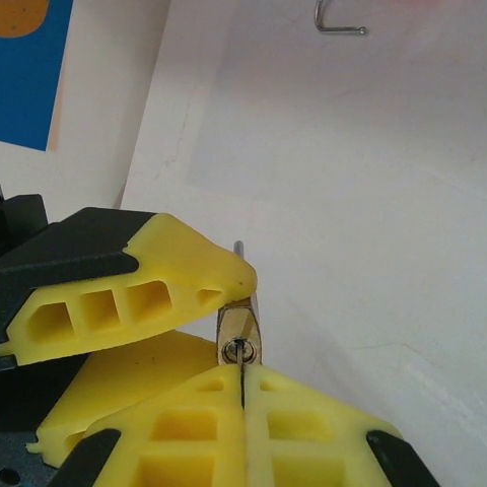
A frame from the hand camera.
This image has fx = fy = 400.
<question>Viewing this photo upside down, on which side of the small metal hook at (338, 29) does the padlock at (241, 332) appear: right or left?
A. left
B. right</question>
<answer>B. right</answer>
<question>Quick one: tapping the padlock at (241, 332) to move it farther from the small metal hook at (338, 29). left or right side, as seen in the image?
A. right
B. left</question>
<answer>A. right</answer>
